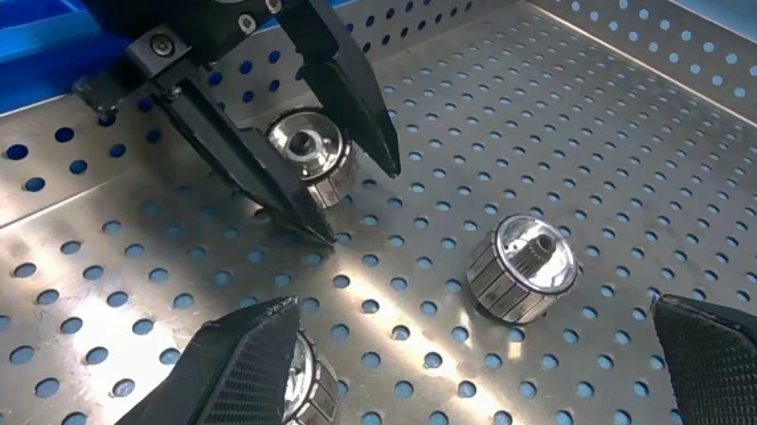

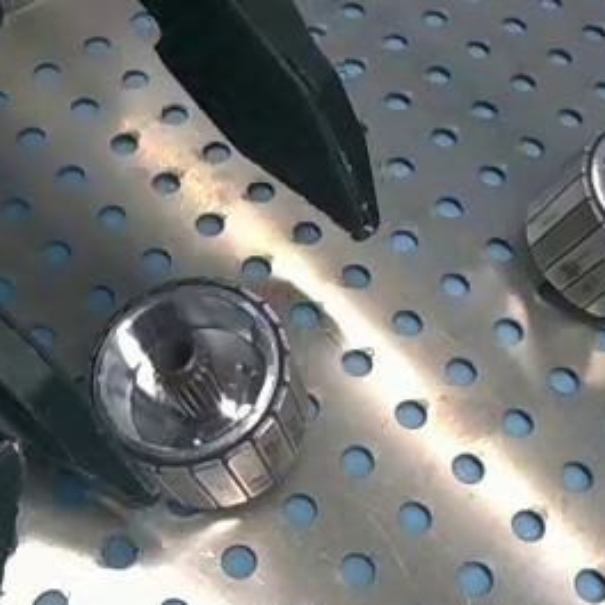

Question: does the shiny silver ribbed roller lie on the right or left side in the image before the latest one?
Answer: right

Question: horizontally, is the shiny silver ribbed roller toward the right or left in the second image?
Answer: left

